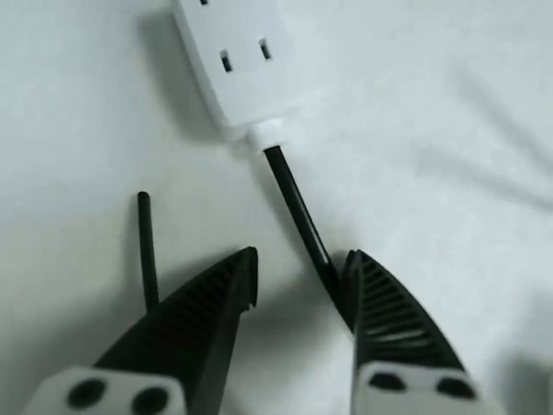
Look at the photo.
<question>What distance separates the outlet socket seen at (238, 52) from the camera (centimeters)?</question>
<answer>The depth is 13.2 cm.</answer>
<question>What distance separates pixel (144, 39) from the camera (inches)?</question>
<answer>5.9 in from the camera.</answer>
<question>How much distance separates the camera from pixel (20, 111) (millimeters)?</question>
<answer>The depth is 144 mm.</answer>
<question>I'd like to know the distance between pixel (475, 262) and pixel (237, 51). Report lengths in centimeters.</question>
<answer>The distance is about 11.3 cm.</answer>
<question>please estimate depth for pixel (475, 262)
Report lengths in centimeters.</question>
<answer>Roughly 14.4 cm.</answer>
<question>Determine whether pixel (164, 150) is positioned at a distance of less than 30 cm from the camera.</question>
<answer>yes</answer>
